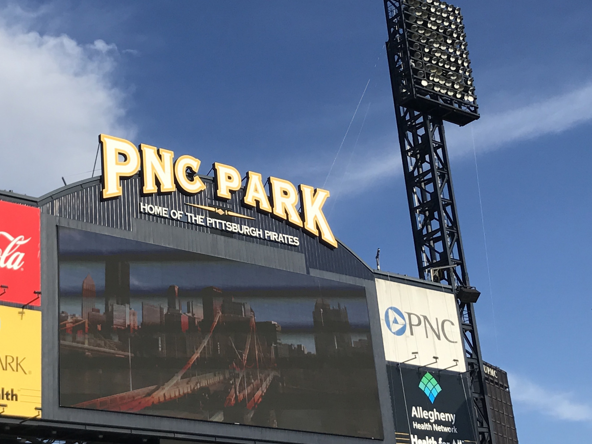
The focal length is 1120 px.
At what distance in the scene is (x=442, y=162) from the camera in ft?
211

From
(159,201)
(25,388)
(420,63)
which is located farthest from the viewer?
(420,63)

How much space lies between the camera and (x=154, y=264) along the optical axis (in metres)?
46.7

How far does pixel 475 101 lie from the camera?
220ft

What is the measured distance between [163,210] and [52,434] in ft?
35.3

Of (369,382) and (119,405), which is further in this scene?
(369,382)

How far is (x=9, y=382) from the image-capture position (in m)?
40.8

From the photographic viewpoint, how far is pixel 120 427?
142 ft

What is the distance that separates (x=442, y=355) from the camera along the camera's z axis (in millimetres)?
56707

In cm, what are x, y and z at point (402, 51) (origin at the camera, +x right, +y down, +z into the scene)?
(615, -996, 6590)

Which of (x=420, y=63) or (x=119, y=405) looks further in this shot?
(x=420, y=63)

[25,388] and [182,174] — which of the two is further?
[182,174]

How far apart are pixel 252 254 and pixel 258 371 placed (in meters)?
5.54

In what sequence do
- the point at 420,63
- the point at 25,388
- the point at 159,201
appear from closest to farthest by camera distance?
the point at 25,388
the point at 159,201
the point at 420,63

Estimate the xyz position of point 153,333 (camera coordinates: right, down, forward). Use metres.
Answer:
(-5.75, 4.51, 45.22)

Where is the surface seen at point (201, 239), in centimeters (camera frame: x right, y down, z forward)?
(-411, 79, 4897)

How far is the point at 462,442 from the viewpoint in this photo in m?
55.1

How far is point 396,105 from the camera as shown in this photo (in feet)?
215

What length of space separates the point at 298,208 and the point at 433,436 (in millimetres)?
12527

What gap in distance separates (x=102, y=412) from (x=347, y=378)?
43.0 feet

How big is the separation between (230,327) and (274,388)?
333cm

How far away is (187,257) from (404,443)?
13.8 metres

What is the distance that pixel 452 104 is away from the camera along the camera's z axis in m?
65.1
